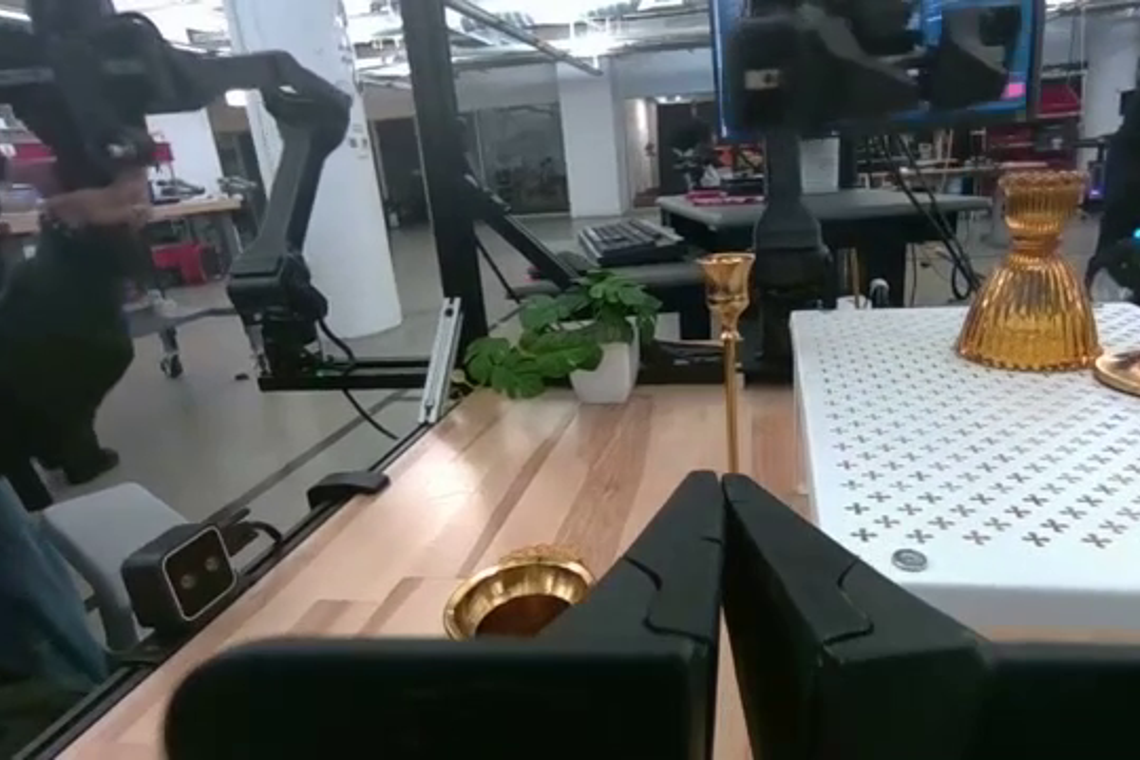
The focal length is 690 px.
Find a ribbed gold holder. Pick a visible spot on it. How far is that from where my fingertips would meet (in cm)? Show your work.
Where the fingertips would meet: pixel (723, 500), depth ≈ 10.9 cm
Ribbed gold holder: pixel (1027, 330), depth ≈ 33.2 cm
Ahead = object depth - fingertip depth = 33.2 - 10.9 = 22.3 cm
Right of the fingertips ≈ 17.0 cm
Down from the fingertips ≈ -4.5 cm
Distance = sqrt(ahead^2 + right^2 + down^2) = sqrt(22.3^2 + 17.0^2 + (-4.5)^2) = 28.4 cm
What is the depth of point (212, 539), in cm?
40.3
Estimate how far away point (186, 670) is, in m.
0.361
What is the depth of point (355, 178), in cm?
347.6
